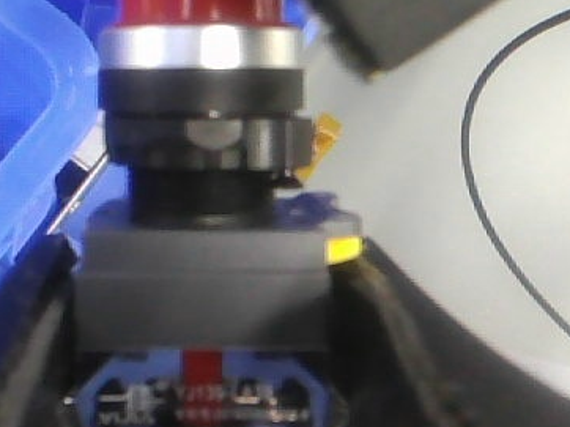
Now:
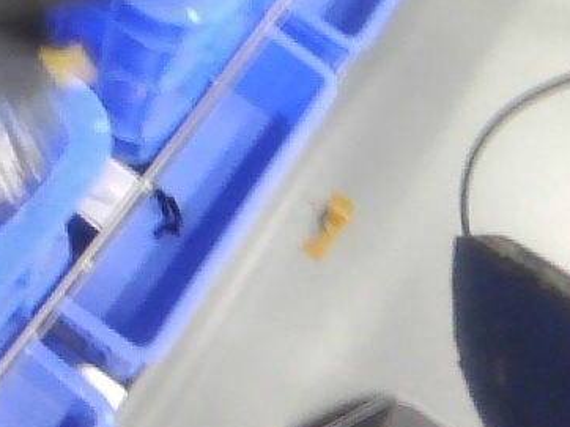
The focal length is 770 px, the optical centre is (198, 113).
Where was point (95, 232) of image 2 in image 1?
[84, 174]
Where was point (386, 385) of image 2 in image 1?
hidden
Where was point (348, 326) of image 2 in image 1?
hidden
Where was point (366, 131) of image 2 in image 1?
hidden
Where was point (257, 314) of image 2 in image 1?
hidden
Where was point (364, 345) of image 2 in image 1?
hidden
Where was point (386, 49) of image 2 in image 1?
out of view
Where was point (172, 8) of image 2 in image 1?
out of view
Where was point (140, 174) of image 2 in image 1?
hidden
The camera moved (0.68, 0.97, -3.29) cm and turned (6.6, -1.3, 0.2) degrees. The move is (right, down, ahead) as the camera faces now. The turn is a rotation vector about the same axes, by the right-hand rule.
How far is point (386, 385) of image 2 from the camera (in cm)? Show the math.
Same point in image 1: hidden, so can't triangulate
Depth by eye ~ 106.1 cm
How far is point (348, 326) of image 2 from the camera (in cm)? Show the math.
Same point in image 1: hidden, so can't triangulate
Depth by eye ~ 110.0 cm
